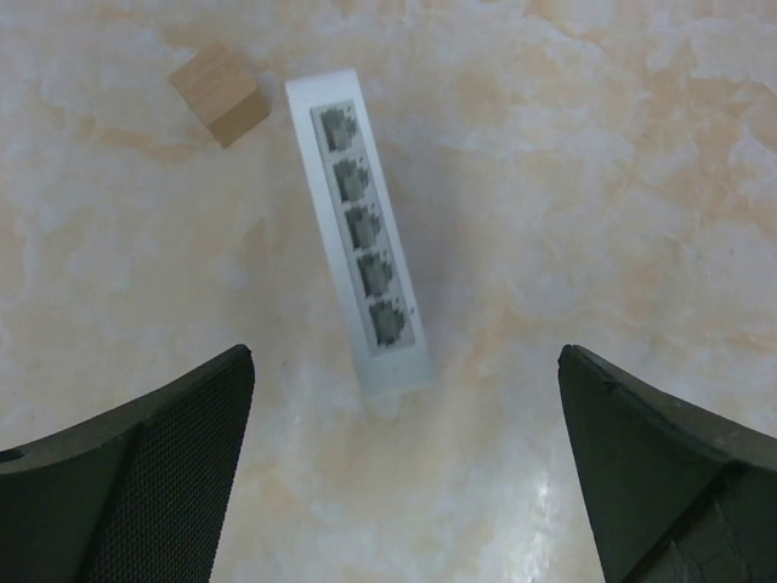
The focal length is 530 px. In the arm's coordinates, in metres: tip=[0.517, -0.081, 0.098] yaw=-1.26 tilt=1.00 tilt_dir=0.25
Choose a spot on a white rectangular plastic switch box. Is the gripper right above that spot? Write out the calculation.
White rectangular plastic switch box: at (324, 96)
Spot straight below the gripper: (405, 359)
Error right in the picture ≈ -0.025 m
Error up in the picture ≈ 0.079 m
Picture right, in the arm's axes = (cos(yaw), sin(yaw)) = (cos(-1.26), sin(-1.26)) = (0.306, -0.952)
Picture up, in the arm's axes = (-sin(yaw), cos(yaw)) = (0.952, 0.306)
Move = error right × picture right + error up × picture up = -0.025 × (0.306, -0.952) + 0.079 × (0.952, 0.306) = (0.068, 0.048) m
Goal = tip + move = (0.517, -0.081) + (0.068, 0.048) = (0.585, -0.033) m
Length of the move = √(0.068² + 0.048²) = 0.083 m
Lined up (within 0.02 m)? 0.083 ≥ 0.02, so no
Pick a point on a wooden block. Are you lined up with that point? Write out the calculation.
Wooden block: at (214, 84)
Spot straight below the gripper: (405, 359)
Error right in the picture ≈ -0.070 m
Error up in the picture ≈ 0.105 m
Picture right, in the arm's axes = (cos(yaw), sin(yaw)) = (cos(-1.26), sin(-1.26)) = (0.306, -0.952)
Picture up, in the arm's axes = (-sin(yaw), cos(yaw)) = (0.952, 0.306)
Move = error right × picture right + error up × picture up = -0.070 × (0.306, -0.952) + 0.105 × (0.952, 0.306) = (0.079, 0.099) m
Goal = tip + move = (0.517, -0.081) + (0.079, 0.099) = (0.596, 0.018) m
Length of the move = √(0.079² + 0.099²) = 0.127 m
Lined up (within 0.02 m)? 0.127 ≥ 0.02, so no
